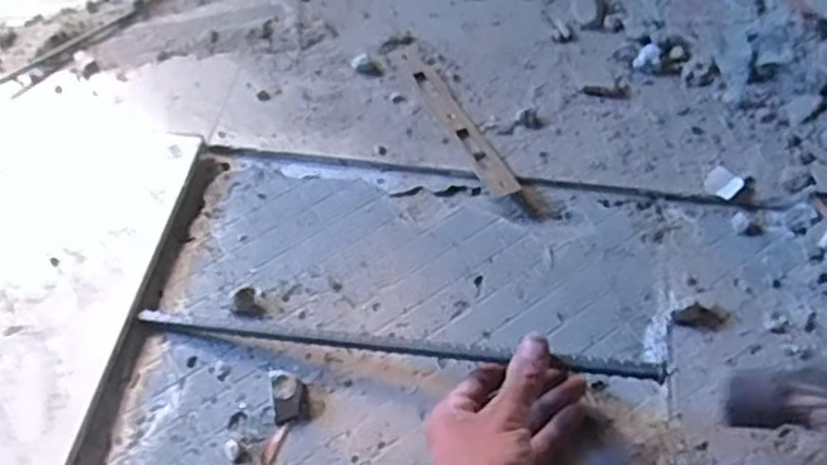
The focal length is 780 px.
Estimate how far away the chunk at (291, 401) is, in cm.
54.6
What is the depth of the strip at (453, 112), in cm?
69.6
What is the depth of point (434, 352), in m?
0.534
